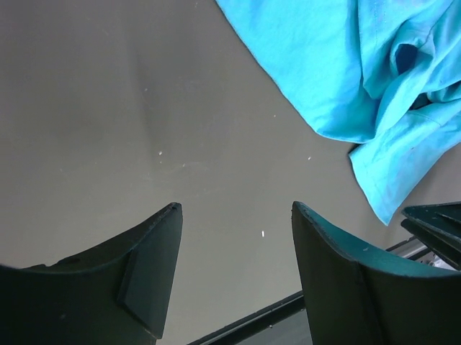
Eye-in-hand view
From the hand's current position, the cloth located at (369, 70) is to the right.
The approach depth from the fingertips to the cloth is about 0.152 metres.
